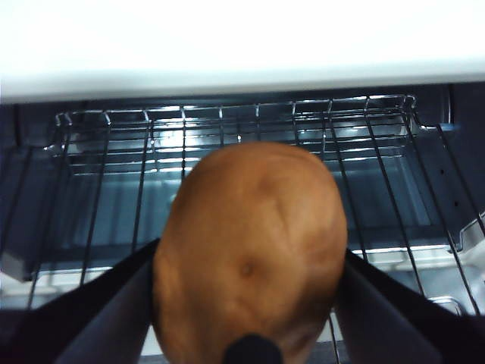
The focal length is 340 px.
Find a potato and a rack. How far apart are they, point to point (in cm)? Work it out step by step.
Potato: pixel (248, 261), depth ≈ 8.3 cm
Rack: pixel (366, 136), depth ≈ 25.3 cm
Difference across the image ≈ 10.2 cm
Depth difference = 25.3 - 8.3 = 17.0 cm
Total distance = √(difference across the image² + depth difference²) = √(10.2² + 17.0²) = 19.8 cm
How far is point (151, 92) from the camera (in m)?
0.074
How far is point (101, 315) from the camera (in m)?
0.081
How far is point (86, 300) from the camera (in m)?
0.083
